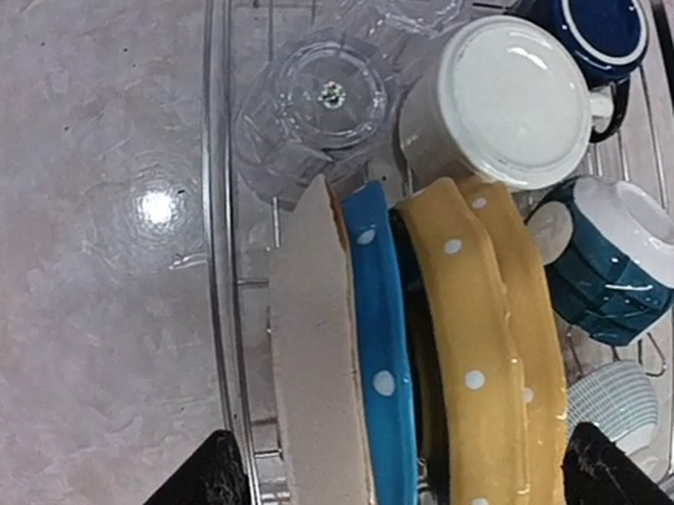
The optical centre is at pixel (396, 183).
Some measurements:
How is the navy mug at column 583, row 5 positioned relative to the gripper's fingertips? Answer with x, y, z in mm, where the camera axes are x right, y down, z forward.
(117, -164, 226)
